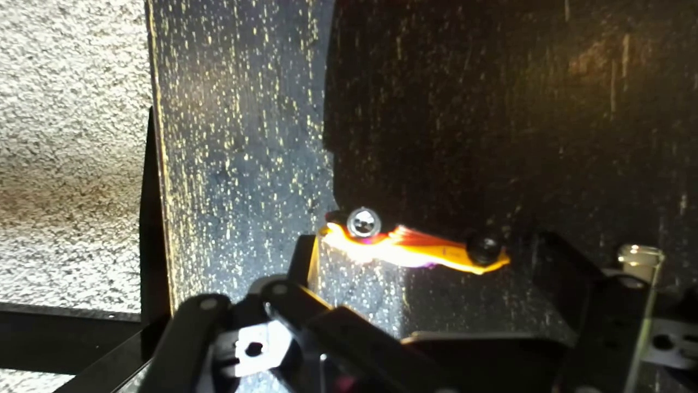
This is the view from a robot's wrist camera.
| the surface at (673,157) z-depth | 165 millimetres |
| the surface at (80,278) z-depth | 626 millimetres |
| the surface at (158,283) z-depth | 467 millimetres |
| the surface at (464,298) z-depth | 176 millimetres |
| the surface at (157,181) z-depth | 458 millimetres |
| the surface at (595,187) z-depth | 168 millimetres |
